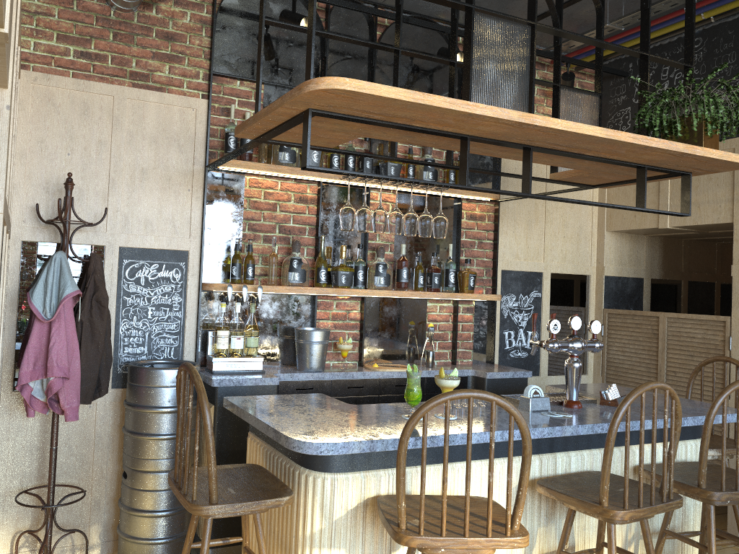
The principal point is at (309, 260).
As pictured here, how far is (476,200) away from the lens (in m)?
4.48

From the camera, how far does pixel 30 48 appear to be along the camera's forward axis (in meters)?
3.30

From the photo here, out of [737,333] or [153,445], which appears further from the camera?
[737,333]

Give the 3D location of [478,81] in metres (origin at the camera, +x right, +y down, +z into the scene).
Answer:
(0.72, -0.76, 2.70)

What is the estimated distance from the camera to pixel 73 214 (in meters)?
3.36

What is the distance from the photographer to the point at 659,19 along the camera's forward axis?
3971 mm

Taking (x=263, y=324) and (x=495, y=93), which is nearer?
(x=495, y=93)

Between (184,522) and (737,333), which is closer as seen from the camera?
(184,522)

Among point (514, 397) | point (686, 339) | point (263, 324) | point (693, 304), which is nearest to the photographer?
point (514, 397)

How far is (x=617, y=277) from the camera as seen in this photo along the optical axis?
4.93m

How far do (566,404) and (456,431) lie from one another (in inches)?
33.9

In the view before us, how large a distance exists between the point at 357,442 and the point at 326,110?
1192 millimetres

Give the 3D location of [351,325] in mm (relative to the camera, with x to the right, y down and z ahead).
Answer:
(268, 414, 4048)

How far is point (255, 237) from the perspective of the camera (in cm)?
379

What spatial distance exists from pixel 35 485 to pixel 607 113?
469 cm

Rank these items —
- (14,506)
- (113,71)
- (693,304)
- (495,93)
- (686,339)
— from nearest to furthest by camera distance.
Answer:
1. (495,93)
2. (14,506)
3. (113,71)
4. (686,339)
5. (693,304)

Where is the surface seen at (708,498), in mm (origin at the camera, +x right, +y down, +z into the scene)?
(1533, 911, 2439)

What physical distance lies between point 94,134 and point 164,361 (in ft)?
4.23

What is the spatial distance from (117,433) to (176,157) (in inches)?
61.1

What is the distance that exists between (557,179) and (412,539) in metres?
2.39

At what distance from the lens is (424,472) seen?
1.90 m

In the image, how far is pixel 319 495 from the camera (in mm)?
2206

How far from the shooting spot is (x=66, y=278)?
2901 millimetres
